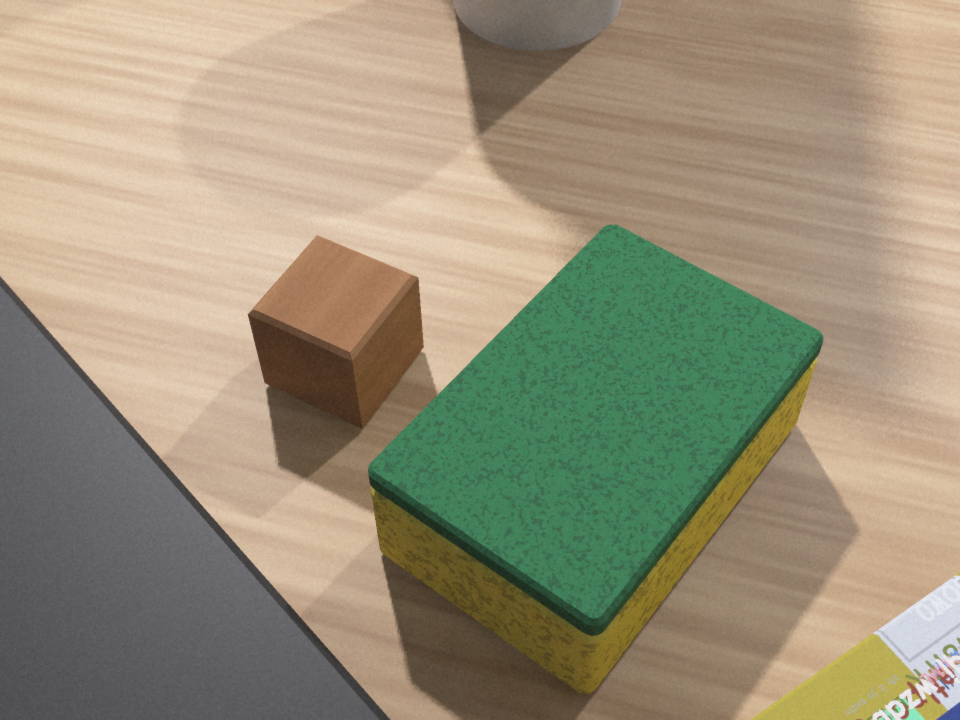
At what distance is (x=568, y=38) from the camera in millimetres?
373

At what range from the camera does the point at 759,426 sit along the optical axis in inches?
9.91

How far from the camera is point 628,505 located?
23.8cm

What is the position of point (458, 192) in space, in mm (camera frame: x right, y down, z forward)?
(-6, -46, 338)

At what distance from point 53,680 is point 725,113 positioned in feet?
0.768

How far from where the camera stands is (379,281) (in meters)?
0.281

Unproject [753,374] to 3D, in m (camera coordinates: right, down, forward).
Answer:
(0.057, 0.003, 0.257)

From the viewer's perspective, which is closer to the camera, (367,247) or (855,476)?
(855,476)

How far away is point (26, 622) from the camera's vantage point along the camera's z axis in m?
0.247

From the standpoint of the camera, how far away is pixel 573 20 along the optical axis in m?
0.367

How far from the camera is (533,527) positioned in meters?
0.235

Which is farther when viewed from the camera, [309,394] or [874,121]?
[874,121]

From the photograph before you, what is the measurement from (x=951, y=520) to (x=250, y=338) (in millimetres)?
169

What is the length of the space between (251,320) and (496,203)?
3.41 inches

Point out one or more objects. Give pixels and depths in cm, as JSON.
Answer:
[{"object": "sponge", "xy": [592, 451], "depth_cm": 24.6}]

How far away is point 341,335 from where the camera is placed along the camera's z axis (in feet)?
0.890

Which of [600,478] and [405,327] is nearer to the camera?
[600,478]

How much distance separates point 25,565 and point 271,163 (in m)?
0.138
